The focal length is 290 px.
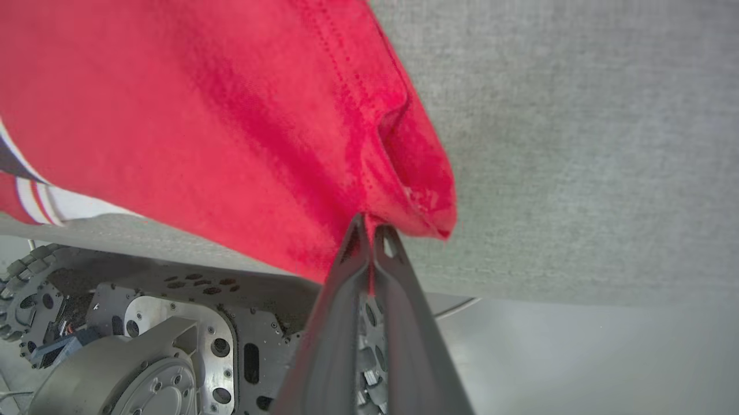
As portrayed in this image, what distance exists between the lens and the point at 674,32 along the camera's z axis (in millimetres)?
78

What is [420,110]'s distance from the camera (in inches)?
3.98

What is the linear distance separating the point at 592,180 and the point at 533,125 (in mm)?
29

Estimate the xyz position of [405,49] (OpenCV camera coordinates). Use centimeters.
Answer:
(1.3, -5.3, 9.6)

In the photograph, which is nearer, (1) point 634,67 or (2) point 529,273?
(1) point 634,67

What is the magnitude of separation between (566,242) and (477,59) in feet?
0.247

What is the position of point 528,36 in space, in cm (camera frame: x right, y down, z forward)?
(5.1, -5.3, 8.7)

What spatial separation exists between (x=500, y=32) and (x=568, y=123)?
0.125 ft

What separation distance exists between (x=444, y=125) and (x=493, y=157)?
22mm

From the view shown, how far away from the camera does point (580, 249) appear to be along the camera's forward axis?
0.105 metres

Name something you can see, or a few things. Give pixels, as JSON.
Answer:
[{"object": "grey floor", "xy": [577, 357]}]

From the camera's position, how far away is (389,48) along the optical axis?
3.76 inches

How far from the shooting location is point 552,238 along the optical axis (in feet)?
0.348

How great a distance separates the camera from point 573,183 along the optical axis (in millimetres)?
99

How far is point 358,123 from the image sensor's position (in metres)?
0.104

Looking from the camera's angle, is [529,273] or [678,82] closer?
[678,82]

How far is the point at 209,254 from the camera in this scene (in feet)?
0.461
